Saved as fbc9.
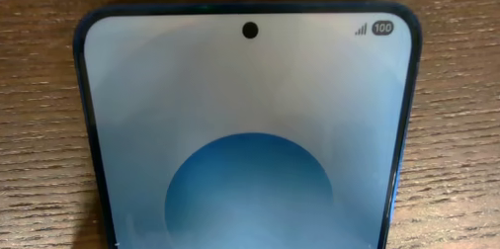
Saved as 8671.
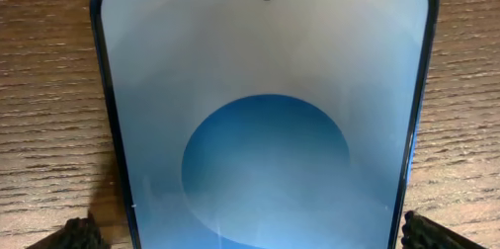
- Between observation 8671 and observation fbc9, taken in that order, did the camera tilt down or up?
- Up
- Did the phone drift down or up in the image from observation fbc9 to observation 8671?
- Up
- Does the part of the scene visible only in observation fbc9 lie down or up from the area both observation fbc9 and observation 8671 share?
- Up
